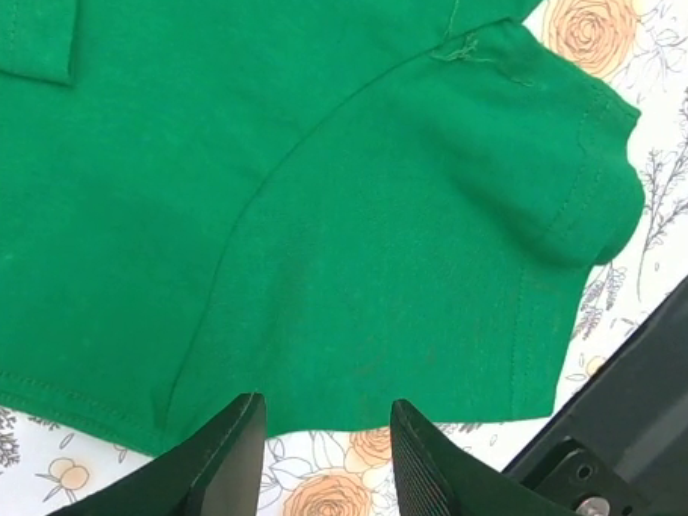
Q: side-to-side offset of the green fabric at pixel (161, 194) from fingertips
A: Left by 55 mm.
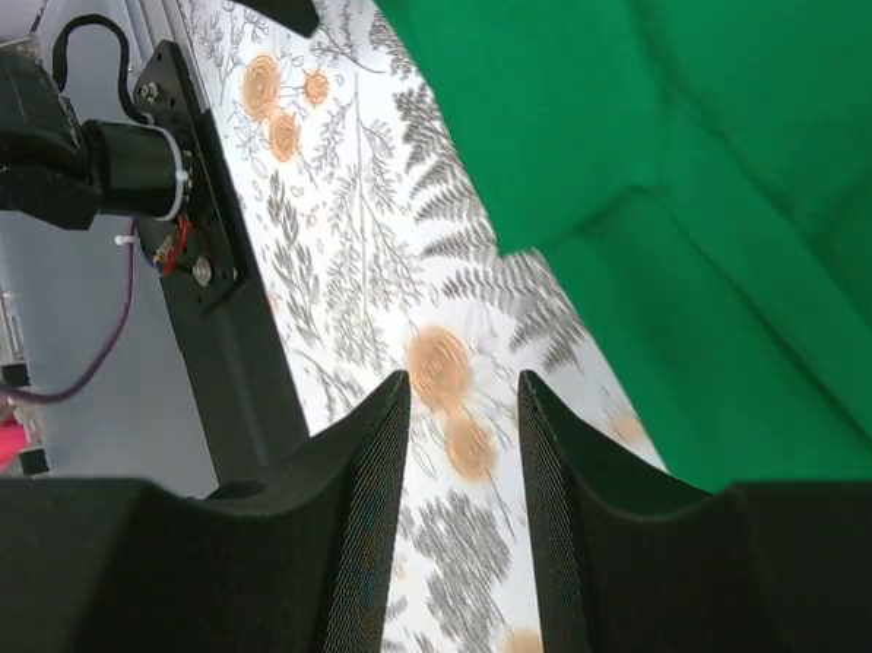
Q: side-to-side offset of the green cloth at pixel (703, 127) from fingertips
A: Right by 81 mm.
